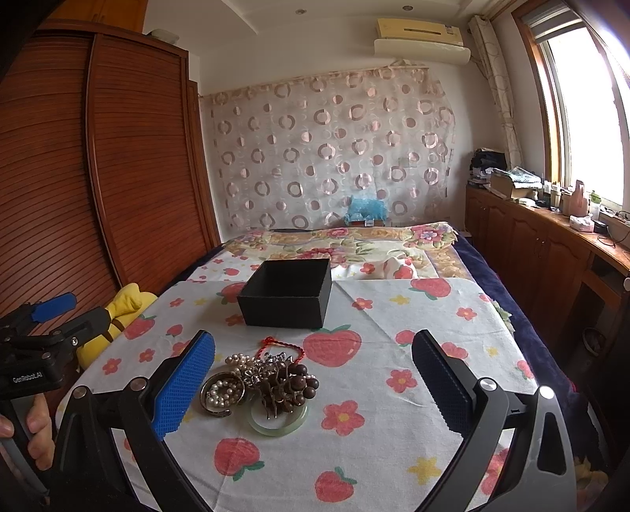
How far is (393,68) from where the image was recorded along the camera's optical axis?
4.958 feet

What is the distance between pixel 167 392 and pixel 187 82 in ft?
5.495

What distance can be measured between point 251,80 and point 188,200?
148.1cm

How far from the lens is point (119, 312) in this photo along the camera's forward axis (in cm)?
55.0

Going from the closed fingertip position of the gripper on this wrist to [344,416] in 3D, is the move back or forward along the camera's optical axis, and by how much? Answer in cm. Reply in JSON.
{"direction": "forward", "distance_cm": 8.6}

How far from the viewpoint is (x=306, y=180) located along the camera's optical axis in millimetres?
2111

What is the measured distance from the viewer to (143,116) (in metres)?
0.784

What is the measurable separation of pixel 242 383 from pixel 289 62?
8.058 ft

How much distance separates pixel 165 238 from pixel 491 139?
2.703m

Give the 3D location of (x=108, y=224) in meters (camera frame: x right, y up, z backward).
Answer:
(-0.820, 0.163, -0.697)

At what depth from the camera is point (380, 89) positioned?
163.9 cm

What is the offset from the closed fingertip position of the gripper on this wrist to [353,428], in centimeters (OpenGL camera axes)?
(3.9, -12.6, -7.1)

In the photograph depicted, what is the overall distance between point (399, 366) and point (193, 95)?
102.73 inches

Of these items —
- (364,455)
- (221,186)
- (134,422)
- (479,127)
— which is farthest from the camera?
(221,186)

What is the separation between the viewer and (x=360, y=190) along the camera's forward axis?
6.916ft

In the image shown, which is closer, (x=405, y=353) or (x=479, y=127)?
(x=405, y=353)

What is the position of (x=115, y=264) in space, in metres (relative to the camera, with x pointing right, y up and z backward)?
(-0.807, 0.006, -0.744)

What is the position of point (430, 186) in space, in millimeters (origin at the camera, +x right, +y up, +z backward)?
(1040, 703, -1914)

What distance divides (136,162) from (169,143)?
27.7 cm

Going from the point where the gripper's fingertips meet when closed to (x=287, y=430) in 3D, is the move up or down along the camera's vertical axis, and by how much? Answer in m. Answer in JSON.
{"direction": "down", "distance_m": 0.130}

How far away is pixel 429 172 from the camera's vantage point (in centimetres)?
186.3

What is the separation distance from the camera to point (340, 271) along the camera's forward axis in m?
1.062

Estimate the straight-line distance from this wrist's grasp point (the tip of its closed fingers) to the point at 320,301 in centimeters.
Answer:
21.1

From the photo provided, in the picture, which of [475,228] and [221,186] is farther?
[221,186]

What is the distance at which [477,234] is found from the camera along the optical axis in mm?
1750

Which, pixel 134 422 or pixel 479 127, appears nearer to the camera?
pixel 134 422

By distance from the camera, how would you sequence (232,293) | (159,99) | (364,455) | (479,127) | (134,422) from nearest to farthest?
(134,422) → (364,455) → (232,293) → (159,99) → (479,127)
